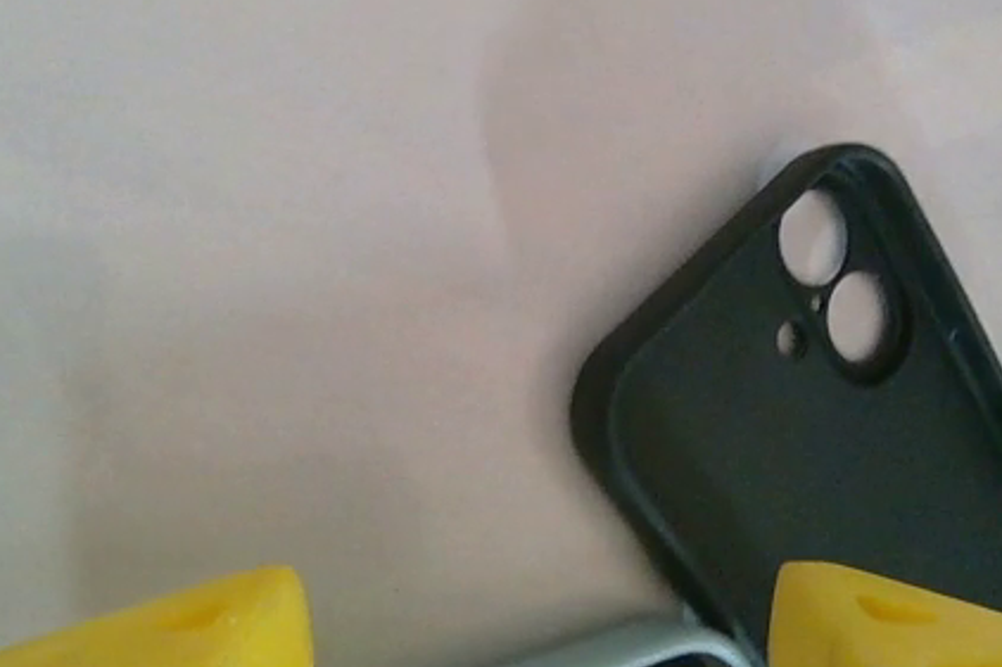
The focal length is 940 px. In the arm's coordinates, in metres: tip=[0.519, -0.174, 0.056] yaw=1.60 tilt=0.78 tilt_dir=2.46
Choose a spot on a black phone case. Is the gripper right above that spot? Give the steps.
Black phone case: at (746, 456)
Going straight down, the gripper lands at: (400, 558)
Offset right in the picture ≈ 0.058 m
Offset up in the picture ≈ 0.009 m
Picture right, in the arm's axes = (cos(yaw), sin(yaw)) = (cos(1.60), sin(1.60)) = (-0.029, 1.000)
Picture up, in the arm's axes = (-sin(yaw), cos(yaw)) = (-1.000, -0.029)
Move = offset right * picture right + offset up * picture up = 0.058 * (-0.029, 1.000) + 0.009 * (-1.000, -0.029) = (-0.011, 0.058) m
New position = tip + move = (0.519, -0.174) + (-0.011, 0.058) = (0.508, -0.116) m
Distance to move = sqrt((-0.011)^2 + 0.058^2) = 0.059 m
Lined up (within 0.02 m)? 0.059 >= 0.02, so no
